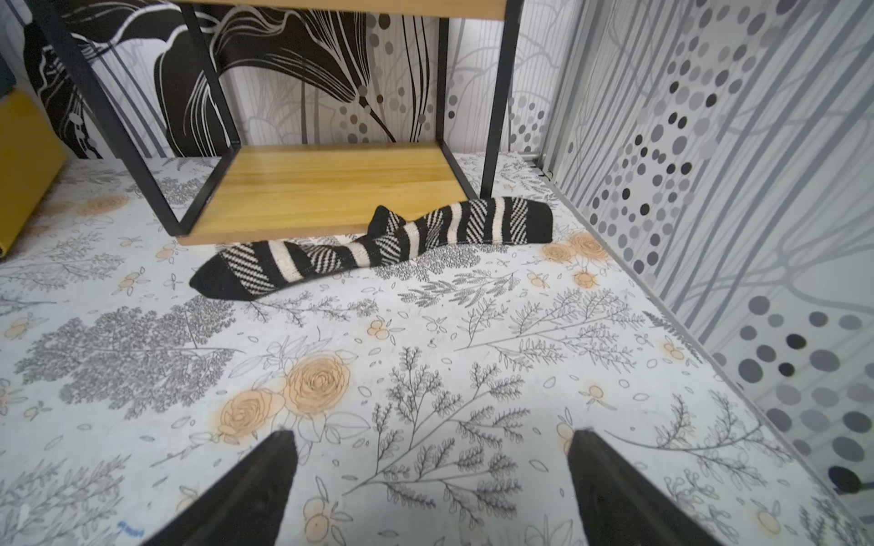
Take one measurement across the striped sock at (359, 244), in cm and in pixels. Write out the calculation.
Physical size ≈ 31.4 cm
Endpoints: (192, 277), (548, 207)
Apparent size = √((548 - 192)² + (277 - 207)²) = 363 px
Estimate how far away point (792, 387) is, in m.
0.23
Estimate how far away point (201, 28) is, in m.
0.35
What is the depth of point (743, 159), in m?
0.25
